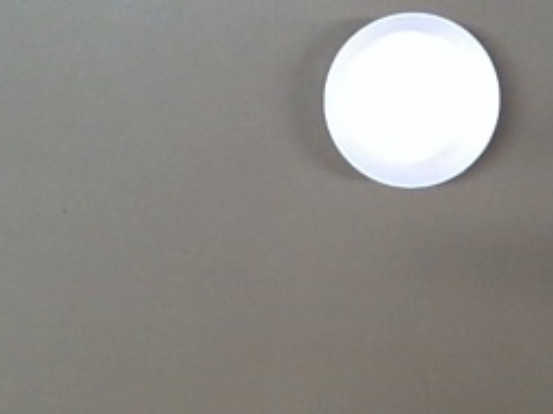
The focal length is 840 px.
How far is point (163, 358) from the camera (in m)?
0.656
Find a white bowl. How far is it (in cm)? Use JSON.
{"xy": [410, 100], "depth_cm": 61.2}
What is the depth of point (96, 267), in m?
0.644
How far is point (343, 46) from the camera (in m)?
0.578
